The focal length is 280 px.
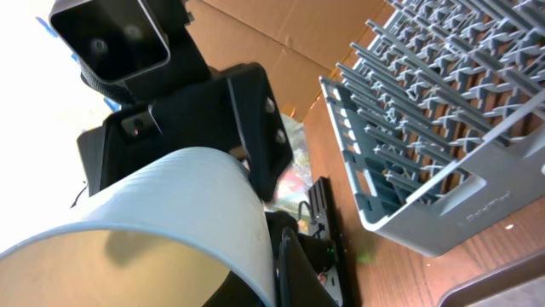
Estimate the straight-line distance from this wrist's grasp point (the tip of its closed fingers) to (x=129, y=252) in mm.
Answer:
56

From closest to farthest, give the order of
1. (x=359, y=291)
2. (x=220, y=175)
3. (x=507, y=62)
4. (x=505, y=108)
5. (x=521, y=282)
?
(x=220, y=175) < (x=521, y=282) < (x=505, y=108) < (x=507, y=62) < (x=359, y=291)

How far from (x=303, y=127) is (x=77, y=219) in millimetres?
904

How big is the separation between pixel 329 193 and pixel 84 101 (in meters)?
0.958

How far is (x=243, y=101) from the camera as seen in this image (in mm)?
142

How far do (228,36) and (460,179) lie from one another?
2.320 feet

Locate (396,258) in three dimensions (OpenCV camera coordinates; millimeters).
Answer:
(185, 156, 403)

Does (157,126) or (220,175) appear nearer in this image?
(220,175)

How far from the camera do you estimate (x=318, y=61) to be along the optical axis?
843 millimetres

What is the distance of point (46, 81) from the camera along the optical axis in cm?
97.8

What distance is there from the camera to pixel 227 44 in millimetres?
836

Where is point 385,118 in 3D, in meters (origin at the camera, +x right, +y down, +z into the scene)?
(0.214, -0.063, 0.512)

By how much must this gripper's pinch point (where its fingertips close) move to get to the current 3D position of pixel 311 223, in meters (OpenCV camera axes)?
(0.092, 0.122, 0.520)

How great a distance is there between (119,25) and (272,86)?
794mm

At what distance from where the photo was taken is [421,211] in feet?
0.984

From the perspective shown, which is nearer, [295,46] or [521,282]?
[521,282]

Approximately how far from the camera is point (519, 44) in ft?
1.077

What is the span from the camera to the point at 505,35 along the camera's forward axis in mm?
350

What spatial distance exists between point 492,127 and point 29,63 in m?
1.283

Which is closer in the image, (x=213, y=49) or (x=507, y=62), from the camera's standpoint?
(x=507, y=62)

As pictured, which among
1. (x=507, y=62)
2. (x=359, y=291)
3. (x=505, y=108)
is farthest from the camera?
(x=359, y=291)

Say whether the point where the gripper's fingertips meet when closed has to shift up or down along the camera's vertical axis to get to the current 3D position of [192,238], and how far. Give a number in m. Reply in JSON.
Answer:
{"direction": "up", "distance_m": 0.016}

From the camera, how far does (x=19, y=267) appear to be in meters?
0.074

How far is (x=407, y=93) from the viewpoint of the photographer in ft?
1.631

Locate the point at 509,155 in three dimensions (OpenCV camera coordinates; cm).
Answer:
(21.8, 0.3, 24.9)

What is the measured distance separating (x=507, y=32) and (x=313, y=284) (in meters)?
0.452

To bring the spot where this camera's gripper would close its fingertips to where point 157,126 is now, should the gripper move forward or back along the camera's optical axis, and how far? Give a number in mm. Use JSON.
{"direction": "forward", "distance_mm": 74}
